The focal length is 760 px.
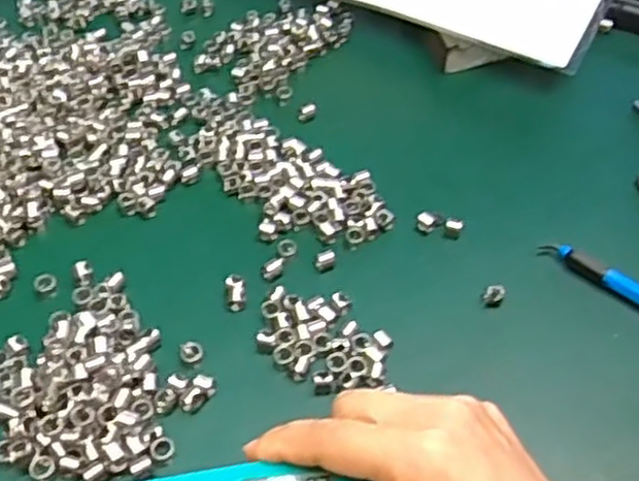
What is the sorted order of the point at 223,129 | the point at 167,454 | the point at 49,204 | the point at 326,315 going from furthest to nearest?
the point at 223,129 → the point at 49,204 → the point at 326,315 → the point at 167,454

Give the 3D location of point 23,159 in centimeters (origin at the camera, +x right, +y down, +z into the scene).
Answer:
(-17.3, -4.8, 45.6)

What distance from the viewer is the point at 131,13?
0.567 meters

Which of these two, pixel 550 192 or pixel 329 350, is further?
pixel 550 192

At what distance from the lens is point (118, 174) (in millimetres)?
457

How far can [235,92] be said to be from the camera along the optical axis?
511mm

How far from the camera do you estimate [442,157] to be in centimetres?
49.5

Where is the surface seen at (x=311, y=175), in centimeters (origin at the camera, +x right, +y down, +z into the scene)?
(-0.4, -4.0, 46.0)

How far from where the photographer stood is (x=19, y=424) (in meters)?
0.358

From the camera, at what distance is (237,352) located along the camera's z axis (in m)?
0.391

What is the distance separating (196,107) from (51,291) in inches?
6.13

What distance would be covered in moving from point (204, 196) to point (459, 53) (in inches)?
8.28

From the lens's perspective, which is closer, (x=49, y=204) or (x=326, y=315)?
(x=326, y=315)

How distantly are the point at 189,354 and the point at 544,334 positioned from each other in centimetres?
19.2

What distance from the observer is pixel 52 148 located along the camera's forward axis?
18.30 inches

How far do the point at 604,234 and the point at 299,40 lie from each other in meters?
0.253

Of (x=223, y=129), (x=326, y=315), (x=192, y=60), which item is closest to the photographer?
(x=326, y=315)

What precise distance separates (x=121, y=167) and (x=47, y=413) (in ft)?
0.525

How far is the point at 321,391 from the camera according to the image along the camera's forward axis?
1.235ft

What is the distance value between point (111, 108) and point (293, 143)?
121mm

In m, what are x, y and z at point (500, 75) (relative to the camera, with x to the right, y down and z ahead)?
(0.134, -0.122, 0.547)

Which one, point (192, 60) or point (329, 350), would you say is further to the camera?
point (192, 60)

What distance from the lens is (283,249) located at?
429mm
